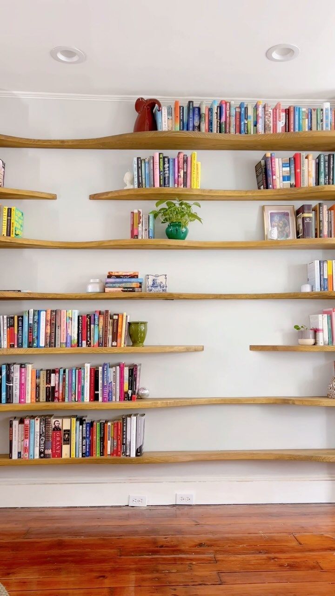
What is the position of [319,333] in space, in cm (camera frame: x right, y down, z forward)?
(97, 23, 286)

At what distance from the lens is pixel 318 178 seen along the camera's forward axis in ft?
9.85

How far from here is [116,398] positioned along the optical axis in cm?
281

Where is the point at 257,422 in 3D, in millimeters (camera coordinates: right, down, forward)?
(613, 839, 3023)

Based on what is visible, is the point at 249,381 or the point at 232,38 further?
the point at 249,381

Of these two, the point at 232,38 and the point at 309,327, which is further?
the point at 309,327

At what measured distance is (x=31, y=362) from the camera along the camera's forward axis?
2.99m

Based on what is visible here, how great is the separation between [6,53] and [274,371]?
258cm

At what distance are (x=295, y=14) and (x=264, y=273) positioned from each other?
1507mm

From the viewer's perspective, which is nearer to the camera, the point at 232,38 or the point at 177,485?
the point at 232,38

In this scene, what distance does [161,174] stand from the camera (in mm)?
2934

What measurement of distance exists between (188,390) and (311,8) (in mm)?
2284

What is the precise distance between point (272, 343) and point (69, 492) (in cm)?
167

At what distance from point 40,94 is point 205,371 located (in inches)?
86.6

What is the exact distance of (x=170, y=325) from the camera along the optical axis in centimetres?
304

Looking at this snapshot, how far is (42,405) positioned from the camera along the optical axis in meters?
2.72

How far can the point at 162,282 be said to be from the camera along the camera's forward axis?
9.56 ft

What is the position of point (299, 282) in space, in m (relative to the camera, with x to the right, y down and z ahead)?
(0.91, -0.11, 3.08)

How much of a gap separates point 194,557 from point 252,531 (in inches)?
17.2

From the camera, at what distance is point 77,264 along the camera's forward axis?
9.96 ft

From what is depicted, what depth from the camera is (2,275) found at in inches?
118
